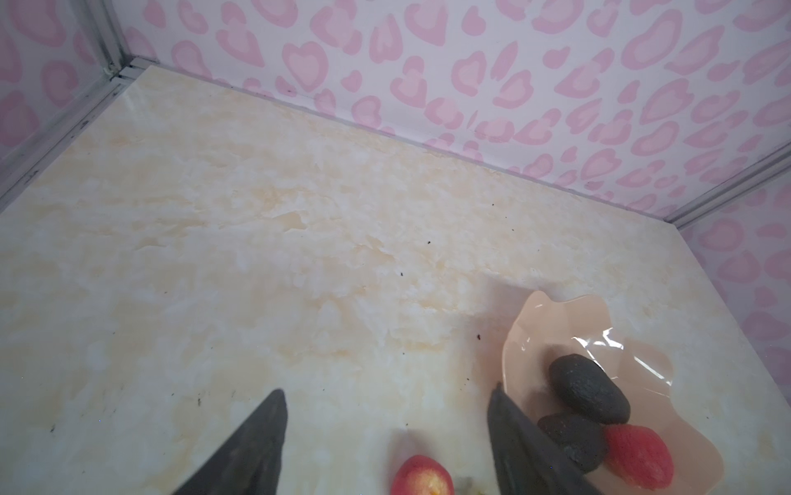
### To give the red fruit at pixel <421, 477> more sideways clearance from the avocado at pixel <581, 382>, which way should the red fruit at pixel <421, 477> be slid in the image, left or right?
A: left
B: right
A

### If the avocado were nudged slightly to the left from the camera's view, would the avocado and the red fruit at pixel <421, 477> end up closer together or further apart?
A: closer together
B: further apart
A

### If you swept your eyes down from the top edge of the picture, which of the red fruit at pixel <421, 477> or the avocado would you come to first?
A: the red fruit
B: the avocado
B

### Would the fruit bowl at pixel <556, 328> sit on the left once the photo is rotated through 180 degrees?
A: no
B: yes
B

